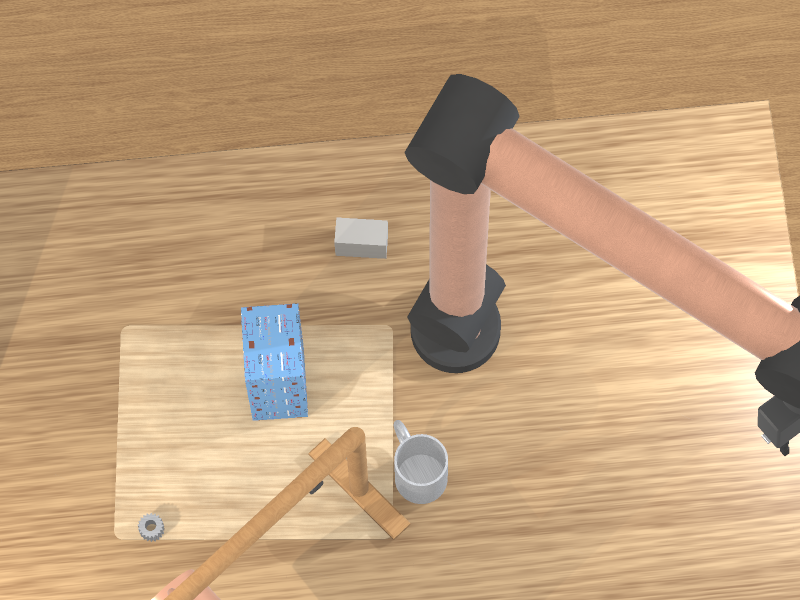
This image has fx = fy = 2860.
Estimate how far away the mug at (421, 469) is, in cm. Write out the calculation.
Actual size ≈ 9.3 cm
Edges: (421, 434), (421, 503)
Size in pixels = 503 - 434 = 69 px
Distance = focal length × actual size / size in pixels = 2860 × 9.3 / 69 = 385.5 cm
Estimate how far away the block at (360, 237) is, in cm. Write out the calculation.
Actual size ≈ 6.9 cm
Edges: (335, 236), (387, 239)
Size in pixels = √((387 - 335)² + (239 - 236)²) = 52 px
Distance = focal length × actual size / size in pixels = 2860 × 6.9 / 52 = 379.5 cm
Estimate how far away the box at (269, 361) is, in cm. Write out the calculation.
Actual size ≈ 7.5 cm
Edges: (244, 364), (304, 359)
Size in pixels = √((304 - 244)² + (364 - 359)²) = 60 px
Distance = focal length × actual size / size in pixels = 2860 × 7.5 / 60 = 357.5 cm
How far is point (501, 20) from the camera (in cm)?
490.0
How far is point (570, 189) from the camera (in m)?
3.126
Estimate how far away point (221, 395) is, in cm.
375.6
